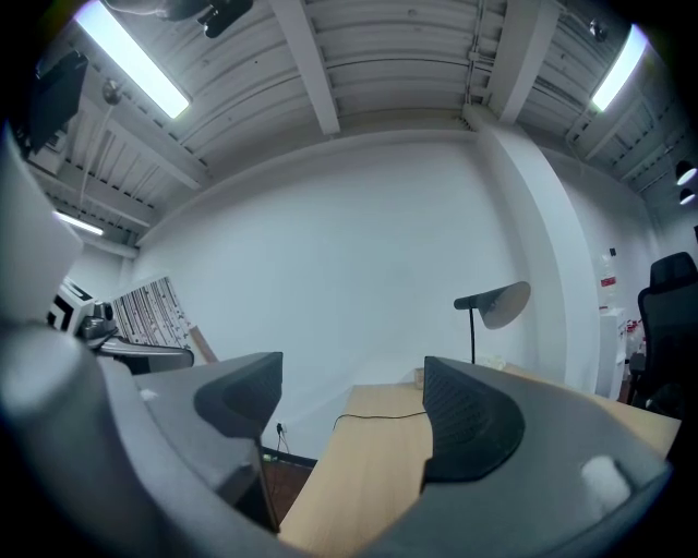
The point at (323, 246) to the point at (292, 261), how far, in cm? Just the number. 23.7
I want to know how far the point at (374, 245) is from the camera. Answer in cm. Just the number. 102.2
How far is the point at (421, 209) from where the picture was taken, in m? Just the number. 1.015
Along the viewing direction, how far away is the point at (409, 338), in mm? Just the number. 885
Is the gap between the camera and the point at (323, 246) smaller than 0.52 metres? No.
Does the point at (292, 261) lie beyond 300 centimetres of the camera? No.
